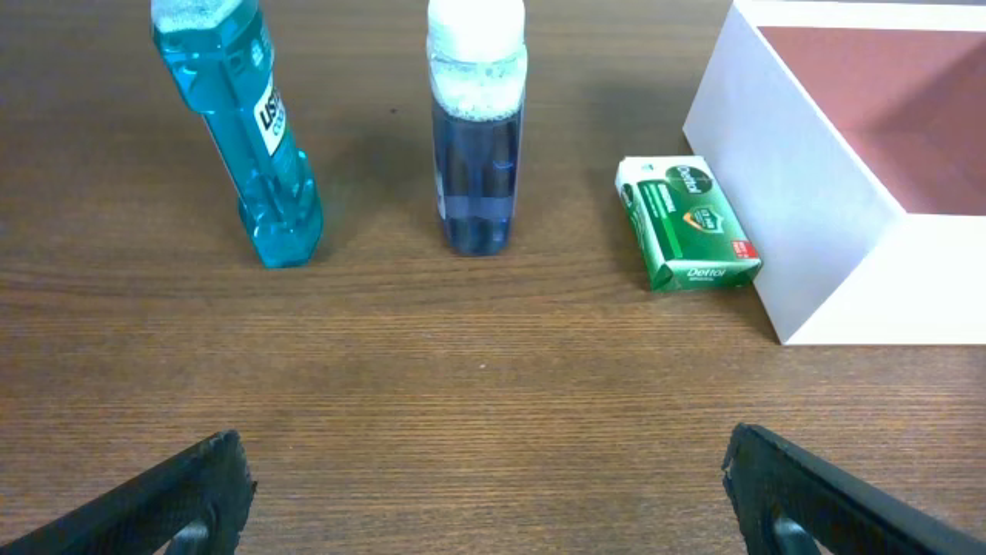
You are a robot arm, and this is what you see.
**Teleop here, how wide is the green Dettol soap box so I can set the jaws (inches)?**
~2.2in

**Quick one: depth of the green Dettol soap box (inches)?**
~10.4in

